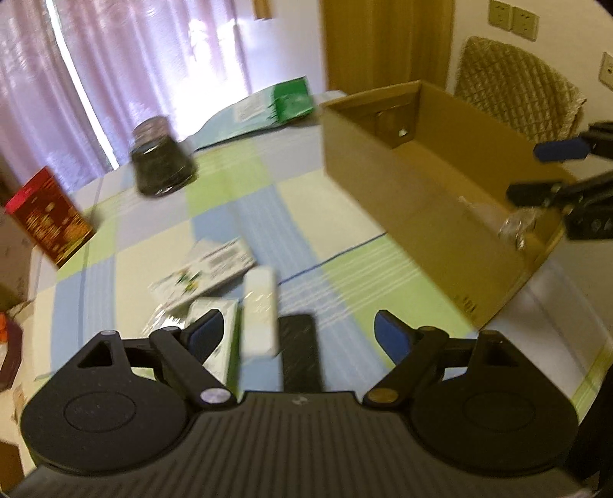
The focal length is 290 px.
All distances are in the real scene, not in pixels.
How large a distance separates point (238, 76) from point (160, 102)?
0.413 meters

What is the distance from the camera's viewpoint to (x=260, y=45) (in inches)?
37.57

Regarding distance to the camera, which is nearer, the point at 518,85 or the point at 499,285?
the point at 499,285

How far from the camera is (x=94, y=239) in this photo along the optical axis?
0.423 metres

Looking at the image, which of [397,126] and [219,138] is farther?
[219,138]

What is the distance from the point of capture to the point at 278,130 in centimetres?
56.6

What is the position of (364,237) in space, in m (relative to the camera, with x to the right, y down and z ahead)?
(0.086, -0.009, 0.374)

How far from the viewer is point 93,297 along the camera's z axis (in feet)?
1.145

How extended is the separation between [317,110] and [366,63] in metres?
0.235

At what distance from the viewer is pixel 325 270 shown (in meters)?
0.349

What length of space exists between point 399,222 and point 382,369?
17.0cm

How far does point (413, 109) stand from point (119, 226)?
1.858 ft

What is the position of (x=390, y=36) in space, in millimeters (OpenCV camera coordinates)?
(251, -577, 610)

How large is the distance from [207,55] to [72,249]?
1155mm

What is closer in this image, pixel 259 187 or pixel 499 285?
pixel 499 285

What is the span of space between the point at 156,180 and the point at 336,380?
42.9 cm

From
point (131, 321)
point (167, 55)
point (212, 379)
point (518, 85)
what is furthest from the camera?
point (167, 55)

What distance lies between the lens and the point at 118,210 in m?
0.464

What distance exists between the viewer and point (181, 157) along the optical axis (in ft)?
1.536

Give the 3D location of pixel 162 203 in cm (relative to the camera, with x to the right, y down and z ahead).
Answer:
(-24.2, -7.1, 45.9)

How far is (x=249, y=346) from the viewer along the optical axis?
28.2 cm

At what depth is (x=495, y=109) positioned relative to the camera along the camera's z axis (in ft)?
2.044

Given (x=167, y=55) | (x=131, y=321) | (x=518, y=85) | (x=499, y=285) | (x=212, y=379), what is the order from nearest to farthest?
(x=212, y=379), (x=499, y=285), (x=131, y=321), (x=518, y=85), (x=167, y=55)
